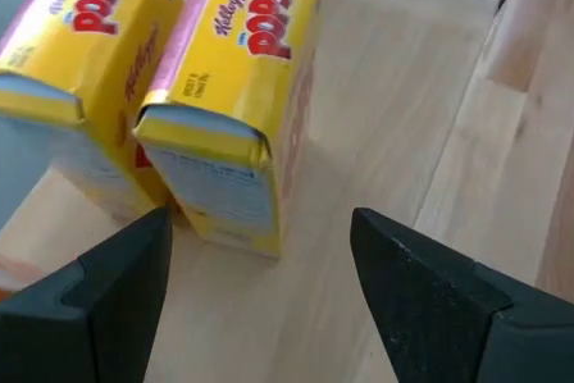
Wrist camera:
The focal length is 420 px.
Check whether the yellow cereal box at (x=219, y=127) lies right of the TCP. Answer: No
